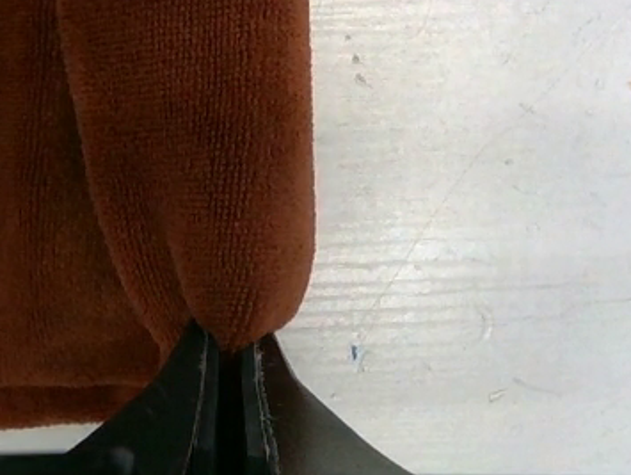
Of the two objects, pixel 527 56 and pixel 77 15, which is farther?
pixel 527 56

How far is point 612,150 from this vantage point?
196 millimetres

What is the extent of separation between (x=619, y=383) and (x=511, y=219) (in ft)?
0.198

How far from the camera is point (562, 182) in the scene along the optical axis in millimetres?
195

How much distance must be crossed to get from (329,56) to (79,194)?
0.235 ft

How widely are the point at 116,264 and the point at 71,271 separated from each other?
0.064 feet

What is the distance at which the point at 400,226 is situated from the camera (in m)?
0.190

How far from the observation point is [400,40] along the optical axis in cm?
18.1

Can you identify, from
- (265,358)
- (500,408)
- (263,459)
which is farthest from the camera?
(500,408)

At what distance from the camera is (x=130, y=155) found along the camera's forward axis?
133 millimetres

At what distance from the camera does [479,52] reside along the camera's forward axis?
18.5cm

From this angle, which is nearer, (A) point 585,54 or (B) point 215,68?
(B) point 215,68

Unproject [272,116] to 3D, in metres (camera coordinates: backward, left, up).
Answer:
(-0.128, 0.008, 0.022)

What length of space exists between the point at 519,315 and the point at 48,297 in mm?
126

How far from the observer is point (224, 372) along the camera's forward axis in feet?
0.401

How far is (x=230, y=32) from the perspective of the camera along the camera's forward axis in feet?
0.412

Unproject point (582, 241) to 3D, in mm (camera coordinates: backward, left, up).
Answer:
(-200, -72, -1)

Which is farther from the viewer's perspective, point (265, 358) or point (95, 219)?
point (95, 219)

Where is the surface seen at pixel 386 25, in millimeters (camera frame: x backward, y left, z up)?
(-179, -17, 53)

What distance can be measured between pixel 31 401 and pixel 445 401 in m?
0.113

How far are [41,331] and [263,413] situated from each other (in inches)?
3.47

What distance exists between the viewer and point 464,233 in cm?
19.3

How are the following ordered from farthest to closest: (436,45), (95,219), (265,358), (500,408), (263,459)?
(500,408), (436,45), (95,219), (265,358), (263,459)
